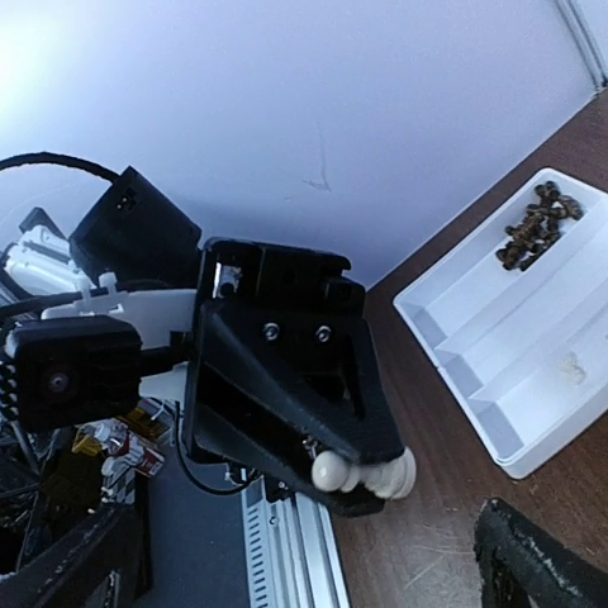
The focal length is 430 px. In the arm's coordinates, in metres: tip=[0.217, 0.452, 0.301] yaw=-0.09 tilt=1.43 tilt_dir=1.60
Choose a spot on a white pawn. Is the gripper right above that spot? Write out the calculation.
White pawn: pixel (390, 480)
Spot straight below the gripper: below the image
Offset right in the image ≈ 0.014 m
Offset up in the image ≈ 0.017 m
Image right, in the arm's axes = (cos(yaw), sin(yaw)) = (cos(-0.09), sin(-0.09)) = (0.996, -0.090)
Image up, in the arm's axes = (-sin(yaw), cos(yaw)) = (0.090, 0.996)
Move = offset right × image right + offset up × image up = 0.014 × (0.996, -0.090) + 0.017 × (0.090, 0.996) = (0.015, 0.016) m
Goal = tip + move = (0.217, 0.452) + (0.015, 0.016) = (0.232, 0.468) m
Length of the move = √(0.015² + 0.016²) = 0.022 m
Lined up (within 0.02 m)? 0.022 ≥ 0.02, so no
